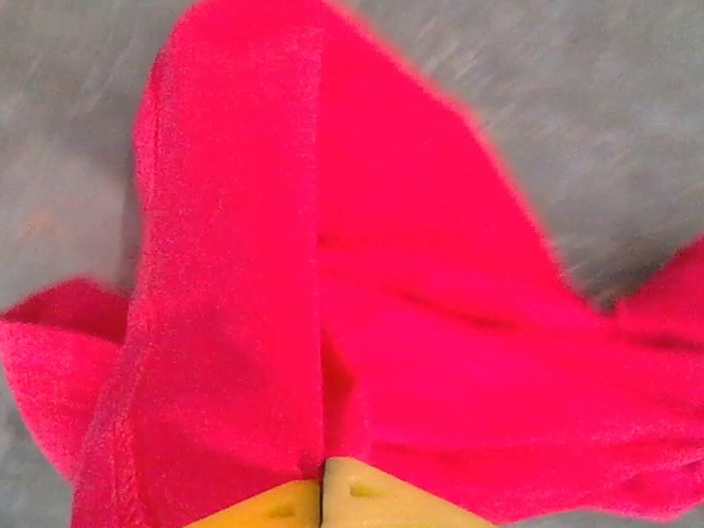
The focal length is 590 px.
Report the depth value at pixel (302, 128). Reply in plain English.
The camera is separated from pixel (302, 128) by 244 mm.
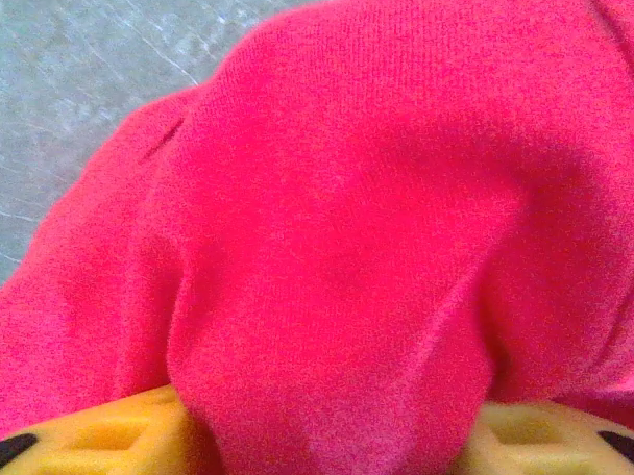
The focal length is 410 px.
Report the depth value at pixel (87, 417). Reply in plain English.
The camera is separated from pixel (87, 417) by 71 mm.
